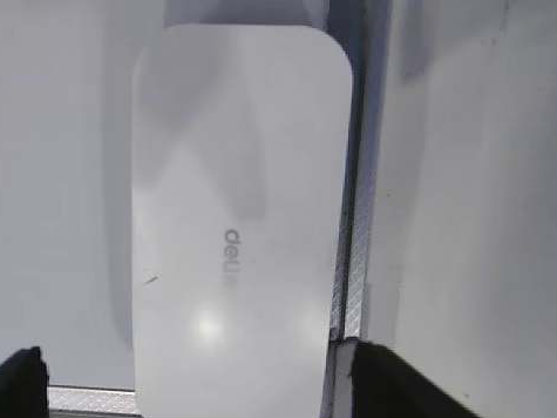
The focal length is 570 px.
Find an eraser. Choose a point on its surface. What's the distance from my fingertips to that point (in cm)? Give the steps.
Where the fingertips would meet: at (196, 381), depth ≈ 12.1 cm
Eraser: at (238, 229), depth ≈ 17.0 cm
Forward = object depth − fingertip depth = 17.0 − 12.1 = 4.9 cm
Right of the fingertips ≈ 1.2 cm
Down from the fingertips ≈ -3.5 cm
Total distance = √(forward² + right² + down²) = √(4.9² + 1.2² + (-3.5)²) = 6.1 cm
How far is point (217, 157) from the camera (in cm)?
16.7
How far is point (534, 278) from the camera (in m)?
0.204
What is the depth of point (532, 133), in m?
0.189
